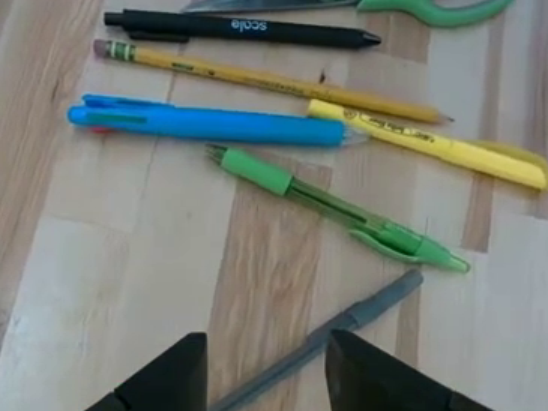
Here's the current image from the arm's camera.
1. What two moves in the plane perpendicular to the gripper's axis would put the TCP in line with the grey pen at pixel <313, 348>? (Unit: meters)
right by 0.030 m, then down by 0.057 m
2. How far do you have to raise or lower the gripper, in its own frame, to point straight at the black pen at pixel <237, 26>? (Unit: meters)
up by 0.089 m
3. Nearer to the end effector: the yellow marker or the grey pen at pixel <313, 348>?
the grey pen
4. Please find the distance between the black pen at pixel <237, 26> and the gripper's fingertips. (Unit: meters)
0.202 m
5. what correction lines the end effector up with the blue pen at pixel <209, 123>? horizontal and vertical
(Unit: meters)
left by 0.019 m, then up by 0.042 m
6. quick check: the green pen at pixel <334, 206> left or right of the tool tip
right
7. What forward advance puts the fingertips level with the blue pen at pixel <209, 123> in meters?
0.148 m
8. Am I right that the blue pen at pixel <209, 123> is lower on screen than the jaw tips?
no
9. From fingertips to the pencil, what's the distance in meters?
0.183 m
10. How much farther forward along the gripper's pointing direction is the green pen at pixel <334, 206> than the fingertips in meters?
0.140 m
